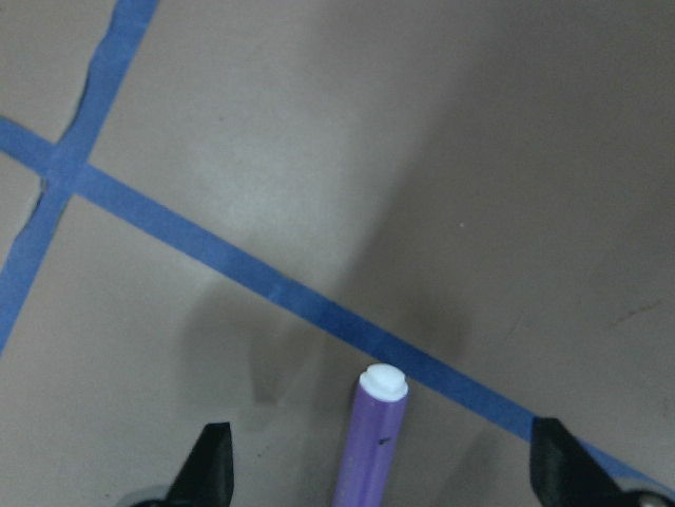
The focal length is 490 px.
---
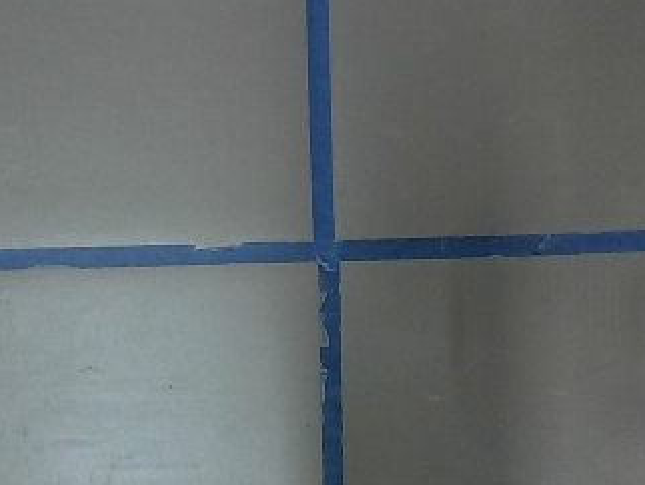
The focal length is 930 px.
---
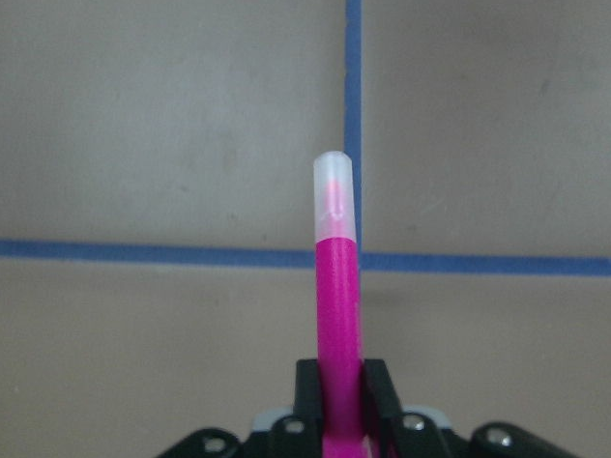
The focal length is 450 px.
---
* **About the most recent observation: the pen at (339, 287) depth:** 15.7 cm.
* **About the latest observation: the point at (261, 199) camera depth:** 24.5 cm.
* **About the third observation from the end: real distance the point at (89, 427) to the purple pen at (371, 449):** 9.6 cm.
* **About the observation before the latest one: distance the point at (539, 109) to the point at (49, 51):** 23.2 cm.
